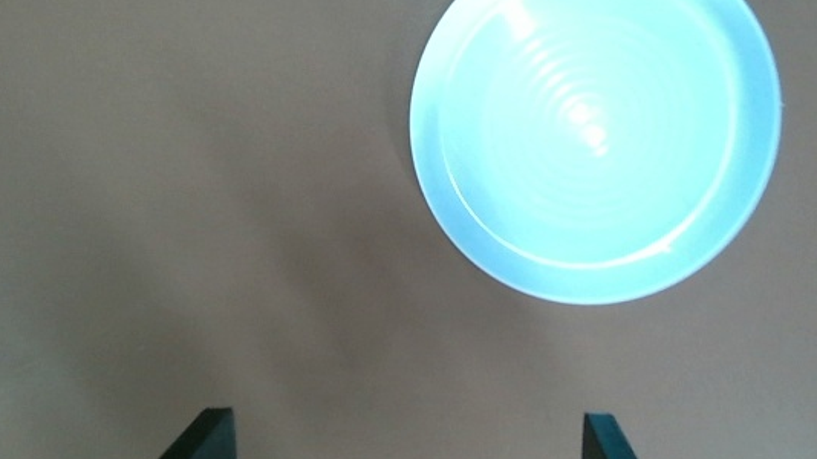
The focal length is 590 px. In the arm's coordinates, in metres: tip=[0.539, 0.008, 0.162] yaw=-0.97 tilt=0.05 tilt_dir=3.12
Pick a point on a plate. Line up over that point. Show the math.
Plate: pixel (595, 118)
Where the gripper would land: (439, 274)
Gap right in the image ≈ 0.082 m
Gap up in the image ≈ 0.083 m
Image right, in the arm's axes = (cos(yaw), sin(yaw)) = (cos(-0.97), sin(-0.97)) = (0.565, -0.825)
Image up, in the arm's axes = (-sin(yaw), cos(yaw)) = (0.825, 0.565)
Move = gap right × image right + gap up × image up = 0.082 × (0.565, -0.825) + 0.083 × (0.825, 0.565) = (0.115, -0.021) m
New position = tip + move = (0.539, 0.008) + (0.115, -0.021) = (0.654, -0.013) m
Length of the move = √(0.115² + (-0.021)²) = 0.117 m
Lined up before moving (within 0.02 m)? 0.117 ≥ 0.02, so no
